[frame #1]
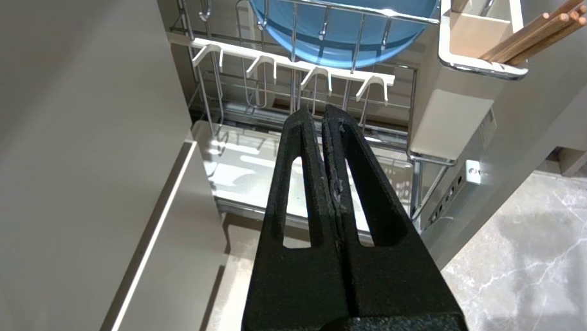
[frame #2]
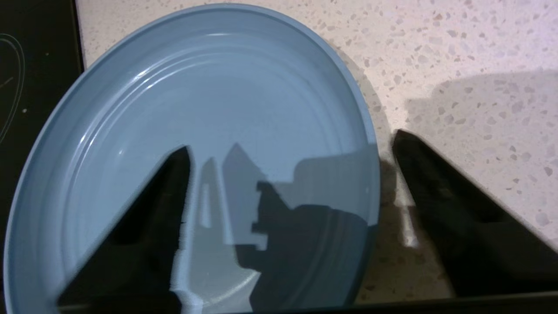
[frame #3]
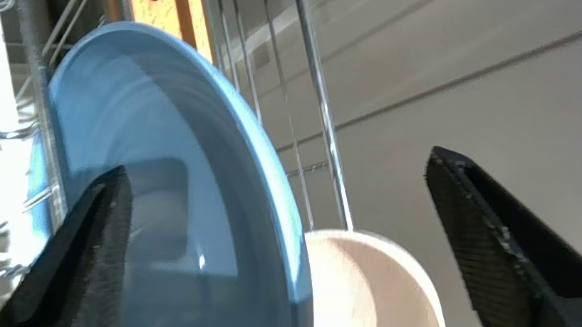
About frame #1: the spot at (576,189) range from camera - 100 cm
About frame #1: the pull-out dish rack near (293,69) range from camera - 51 cm
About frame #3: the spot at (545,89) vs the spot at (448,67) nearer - the spot at (545,89)
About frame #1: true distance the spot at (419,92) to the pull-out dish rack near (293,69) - 15 cm
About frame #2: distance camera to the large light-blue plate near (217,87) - 17 cm
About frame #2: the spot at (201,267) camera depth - 14 cm
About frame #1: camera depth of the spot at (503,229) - 93 cm
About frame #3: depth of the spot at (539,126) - 31 cm
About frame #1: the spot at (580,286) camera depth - 87 cm
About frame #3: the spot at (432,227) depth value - 38 cm
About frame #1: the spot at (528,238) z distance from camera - 93 cm
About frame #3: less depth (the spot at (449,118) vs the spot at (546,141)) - the spot at (546,141)
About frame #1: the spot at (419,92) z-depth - 49 cm
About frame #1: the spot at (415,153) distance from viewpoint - 51 cm
